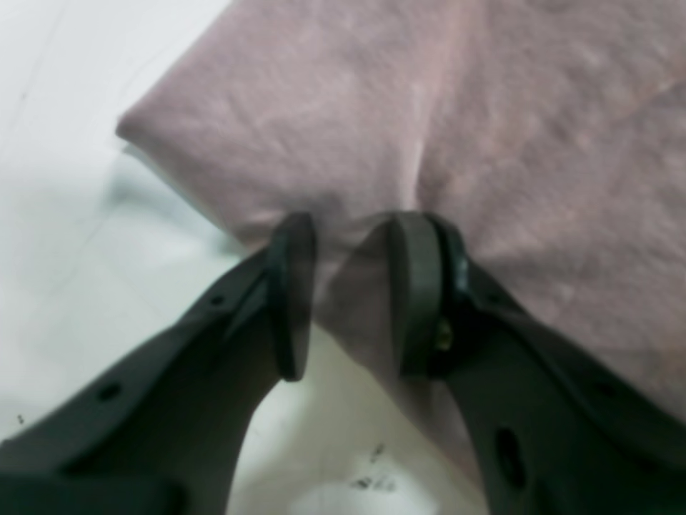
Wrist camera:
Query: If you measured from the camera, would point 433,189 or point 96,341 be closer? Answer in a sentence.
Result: The closer one is point 433,189.
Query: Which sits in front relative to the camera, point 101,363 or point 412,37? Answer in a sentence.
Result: That's point 412,37.
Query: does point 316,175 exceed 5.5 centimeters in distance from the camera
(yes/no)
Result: yes
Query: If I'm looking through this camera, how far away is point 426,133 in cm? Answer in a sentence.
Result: The camera is 11.9 centimeters from point 426,133.
